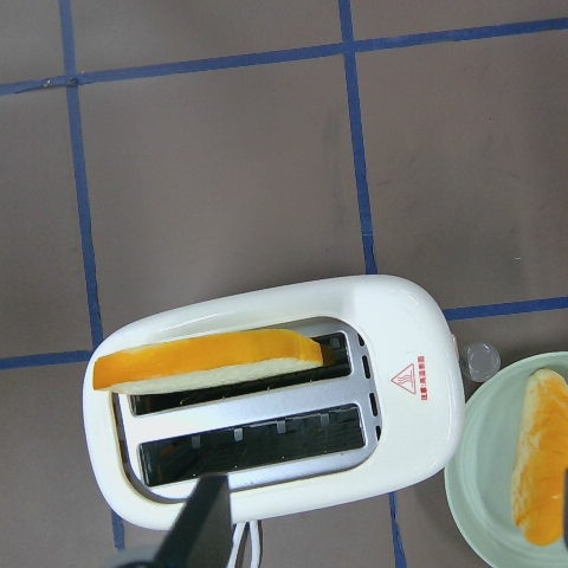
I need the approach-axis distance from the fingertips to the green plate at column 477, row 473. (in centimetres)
30.0 centimetres

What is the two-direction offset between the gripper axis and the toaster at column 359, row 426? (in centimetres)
left: 0.8 centimetres / down: 5.0 centimetres

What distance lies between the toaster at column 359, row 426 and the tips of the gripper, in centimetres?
18.1 centimetres

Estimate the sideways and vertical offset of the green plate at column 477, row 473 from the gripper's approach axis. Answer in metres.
right: 0.094 metres / down: 0.140 metres

